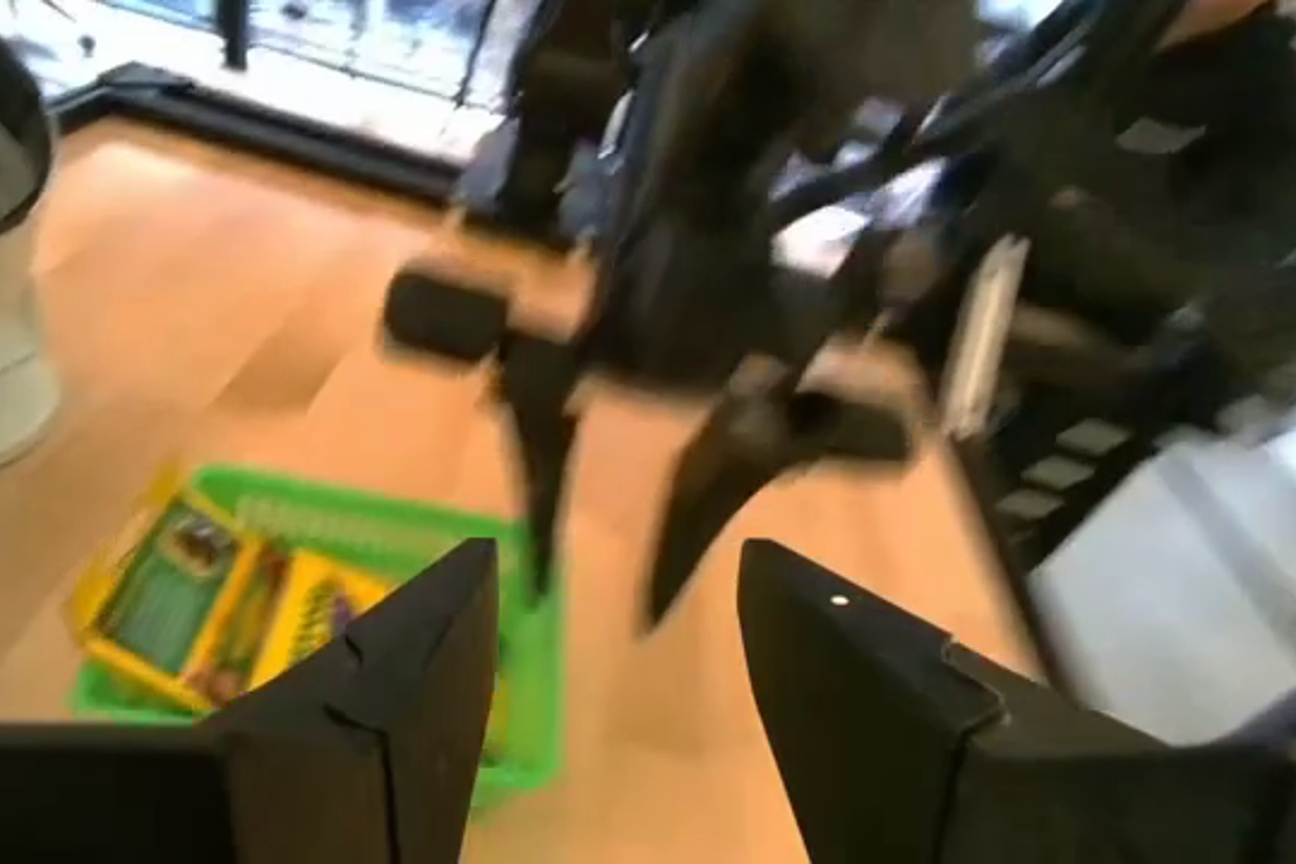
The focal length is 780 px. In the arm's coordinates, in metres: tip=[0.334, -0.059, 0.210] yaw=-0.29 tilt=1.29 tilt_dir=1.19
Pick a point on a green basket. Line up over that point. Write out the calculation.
Green basket: at (375, 531)
Where the gripper would land: below the image
Gap right in the image ≈ -0.037 m
Gap up in the image ≈ 0.157 m
Image right, in the arm's axes = (cos(yaw), sin(yaw)) = (cos(-0.29), sin(-0.29)) = (0.958, -0.286)
Image up, in the arm's axes = (-sin(yaw), cos(yaw)) = (0.286, 0.958)
Move = gap right · image right + gap up · image up = -0.037 · (0.958, -0.286) + 0.157 · (0.286, 0.958) = (0.009, 0.161) m
New position = tip + move = (0.334, -0.059) + (0.009, 0.161) = (0.343, 0.102) m
Length of the move = √(0.009² + 0.161²) = 0.161 m
Lined up to begin with (within 0.02 m)? 0.161 ≥ 0.02, so no
